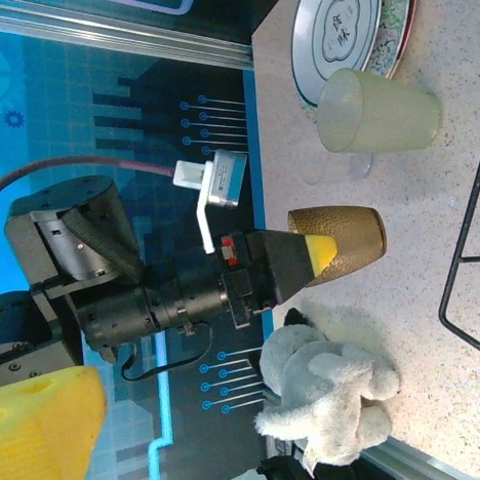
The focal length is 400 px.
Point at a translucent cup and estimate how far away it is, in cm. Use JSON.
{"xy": [370, 113], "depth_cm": 36.1}
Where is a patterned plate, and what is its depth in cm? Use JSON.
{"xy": [397, 3], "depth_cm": 44.3}
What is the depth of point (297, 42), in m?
0.598
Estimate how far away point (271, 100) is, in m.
0.764
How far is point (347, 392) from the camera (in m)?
0.461
